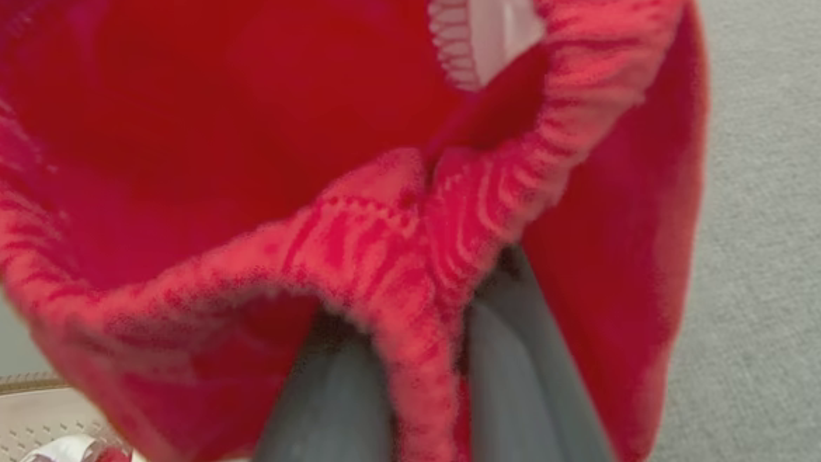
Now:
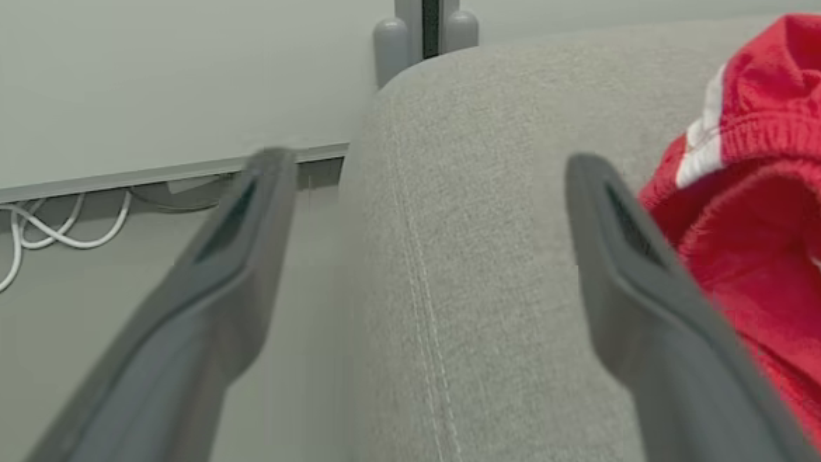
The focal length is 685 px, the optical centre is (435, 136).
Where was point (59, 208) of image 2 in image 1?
hidden
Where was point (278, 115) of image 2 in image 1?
hidden
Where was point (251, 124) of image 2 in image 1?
hidden
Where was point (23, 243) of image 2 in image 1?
hidden
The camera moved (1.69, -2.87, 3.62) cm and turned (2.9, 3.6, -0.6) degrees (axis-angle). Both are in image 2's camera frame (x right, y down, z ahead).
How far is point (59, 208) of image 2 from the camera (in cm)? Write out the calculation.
Same point in image 1: hidden, so can't triangulate
Estimated depth ≈ 84.5 cm
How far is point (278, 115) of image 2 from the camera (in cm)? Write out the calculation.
Same point in image 1: hidden, so can't triangulate
Estimated depth ≈ 79.0 cm
